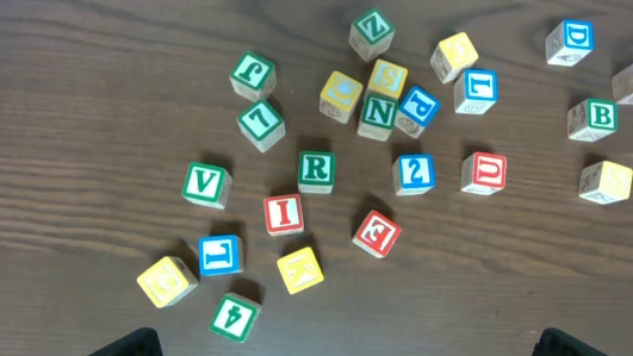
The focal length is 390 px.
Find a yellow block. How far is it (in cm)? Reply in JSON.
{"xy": [298, 263], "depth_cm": 31.5}
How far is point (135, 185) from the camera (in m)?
0.343
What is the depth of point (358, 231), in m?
0.325
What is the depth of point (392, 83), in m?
0.348
